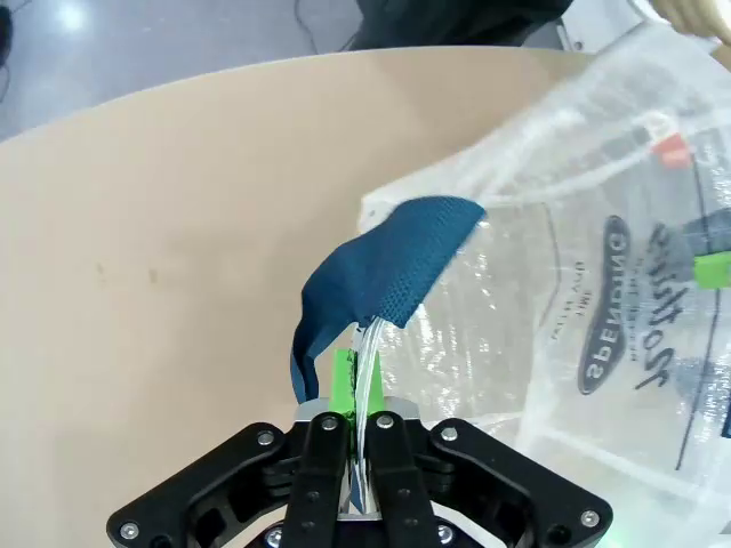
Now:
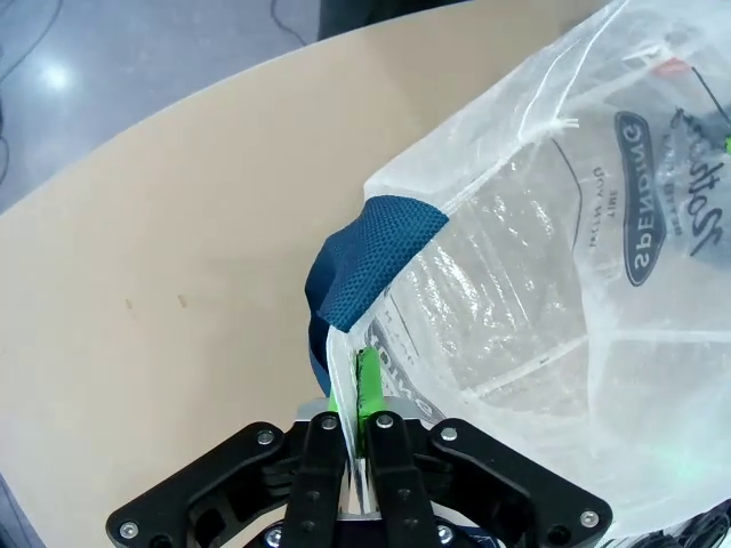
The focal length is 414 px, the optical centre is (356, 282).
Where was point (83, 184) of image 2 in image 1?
[81, 136]
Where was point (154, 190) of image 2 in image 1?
[149, 160]
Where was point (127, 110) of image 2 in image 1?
[133, 68]
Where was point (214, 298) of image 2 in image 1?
[184, 281]
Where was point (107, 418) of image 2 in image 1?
[54, 377]
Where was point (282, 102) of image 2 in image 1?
[294, 104]
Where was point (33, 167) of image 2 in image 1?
[28, 102]
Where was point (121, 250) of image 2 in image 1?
[103, 212]
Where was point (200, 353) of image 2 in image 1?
[159, 332]
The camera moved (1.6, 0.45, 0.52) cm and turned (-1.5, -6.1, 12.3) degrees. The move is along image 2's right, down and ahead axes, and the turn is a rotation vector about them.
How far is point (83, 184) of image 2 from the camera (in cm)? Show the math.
Same point in image 1: (81, 136)
Lens distortion: too large to triangulate
Depth by eye: about 37.2 cm
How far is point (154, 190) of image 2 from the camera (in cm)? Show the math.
Same point in image 1: (149, 160)
Lens distortion: too large to triangulate
Depth by eye: about 38.1 cm
